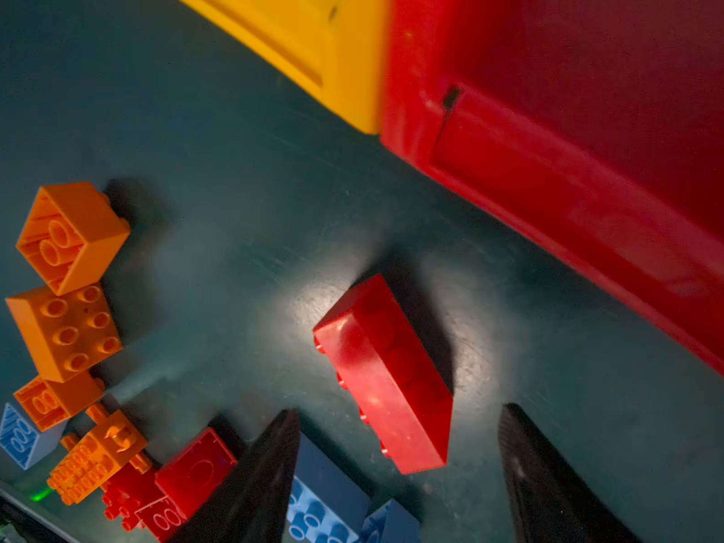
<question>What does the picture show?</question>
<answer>Red, orange and blue toy building bricks lie on a dark surface beside larger red and yellow objects, with two dark gripper fingers at the bottom edge.</answer>
<question>Camera distance of the red brick seen at <383, 371>, in meters? Reply in plain English.</question>
<answer>From where the picture was taken, the red brick seen at <383, 371> is about 0.106 m away.</answer>
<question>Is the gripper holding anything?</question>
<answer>No, nothing is held.</answer>
<question>Going by depth from the camera, is the spot at pixel <344, 322> the nearer one relative to the spot at pixel <44, 130>? True or false?</question>
<answer>true</answer>
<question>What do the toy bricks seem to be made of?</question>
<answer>Plastic</answer>
